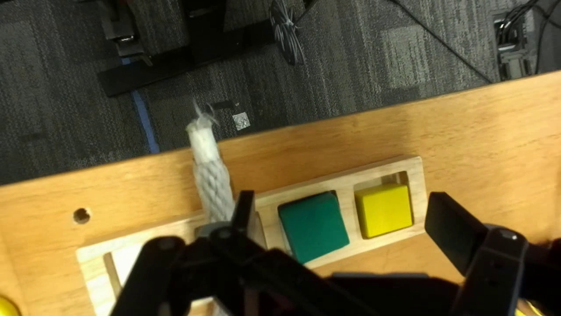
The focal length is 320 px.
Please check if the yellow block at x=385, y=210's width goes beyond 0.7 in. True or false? True
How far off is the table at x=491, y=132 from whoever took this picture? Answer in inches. About 9.3 in
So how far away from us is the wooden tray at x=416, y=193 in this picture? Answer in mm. About 214 mm
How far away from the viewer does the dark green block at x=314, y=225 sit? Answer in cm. About 19.4 cm
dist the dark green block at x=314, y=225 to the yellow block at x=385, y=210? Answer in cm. About 5.0 cm
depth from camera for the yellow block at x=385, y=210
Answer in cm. About 20.7 cm
